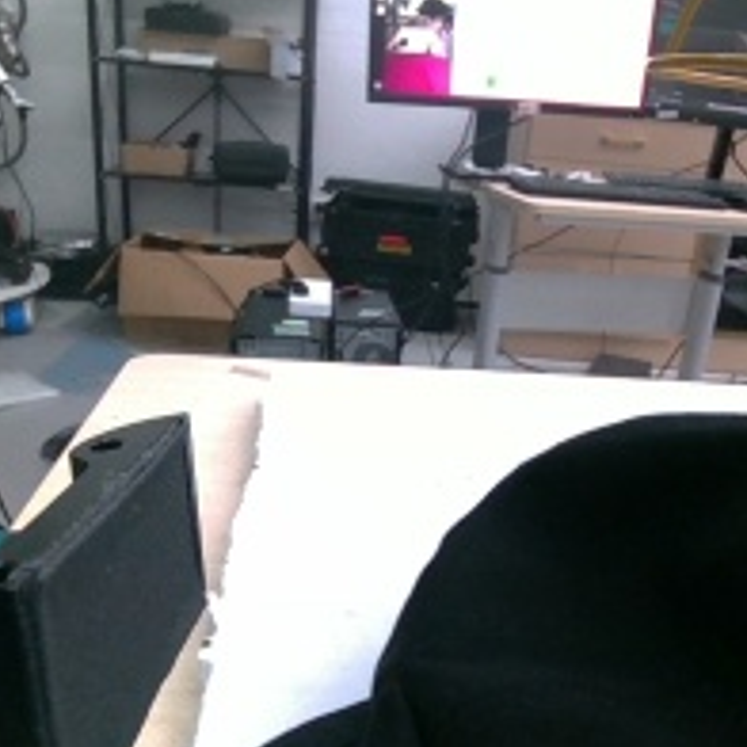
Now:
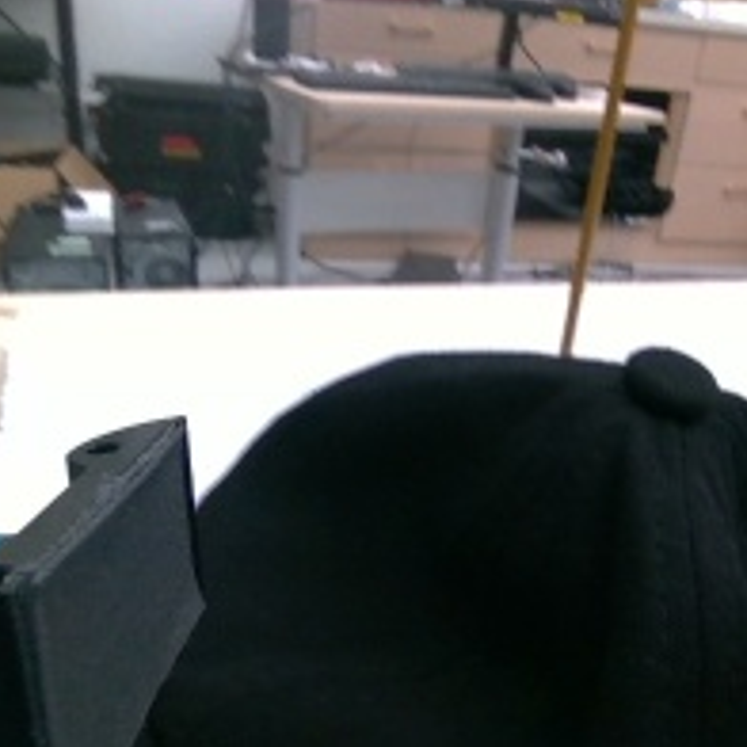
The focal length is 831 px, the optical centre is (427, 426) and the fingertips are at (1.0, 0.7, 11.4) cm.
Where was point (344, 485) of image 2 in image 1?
[584, 529]
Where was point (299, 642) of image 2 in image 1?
[539, 661]
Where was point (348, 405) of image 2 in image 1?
[596, 454]
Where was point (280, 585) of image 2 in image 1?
[521, 610]
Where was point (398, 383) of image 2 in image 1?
[646, 435]
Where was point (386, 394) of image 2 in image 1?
[634, 445]
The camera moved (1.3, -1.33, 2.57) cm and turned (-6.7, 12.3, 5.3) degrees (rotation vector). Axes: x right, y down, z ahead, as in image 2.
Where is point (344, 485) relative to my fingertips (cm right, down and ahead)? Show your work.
Same point in image 1: (584, 529)
Lens distortion: small
Without the rotation = (584, 529) rotated by (6.7, -12.3, -5.3) degrees = (408, 424)
Disparity in x = 408 − 344 = 64 px
Pixels from centre = 408 − 427 = -19 px
Depth = (focal length × move right − pixels from centre × move ahead) ÷ disparity = (831 × 1.3 − (-19) × 2.57) ÷ 64 = (1080.3 − (-48.83)) ÷ 64 = 1129.13 ÷ 64 = 17.6 cm
Right of the camera = (x − centre x) × depth ÷ focal length = (344 − 427) × 17.6 ÷ 831 = -1.8 cm
Down from the camera = (y − centre y) × depth ÷ focal length = (485 − 426) × 17.6 ÷ 831 = 1.2 cm
From the fingertips = (right, down, depth) − fingertips = (-1.8, 1.2, 17.6) − (1.0, 0.7, 11.4) = (-2.8, 0.5, 6.2) cm
Would the fingertips close on that exact spot? no
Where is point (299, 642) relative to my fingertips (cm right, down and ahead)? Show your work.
Same point in image 1: (539, 661)
Lens distortion: small
Without the rotation = (539, 661) rotated by (6.7, -12.3, -5.3) degrees = (375, 555)
Disparity in y = 555 − 642 = -87 px
Pixels from centre = 555 − 426 = 129 px
Depth = (focal length × move down − pixels from centre × move ahead) ÷ disparity = (831 × (-1.33) − 129 × 2.57) ÷ (-87) = (-1105.23 − 331.53) ÷ (-87) = -1436.76 ÷ (-87) = 16.5 cm
Right of the camera = (x − centre x) × depth ÷ focal length = (299 − 427) × 16.5 ÷ 831 = -2.5 cm
Down from the camera = (y − centre y) × depth ÷ focal length = (642 − 426) × 16.5 ÷ 831 = 4.3 cm
From the fingertips = (right, down, depth) − fingertips = (-2.5, 4.3, 16.5) − (1.0, 0.7, 11.4) = (-3.5, 3.6, 5.1) cm
Would the fingertips close on that exact spot? no
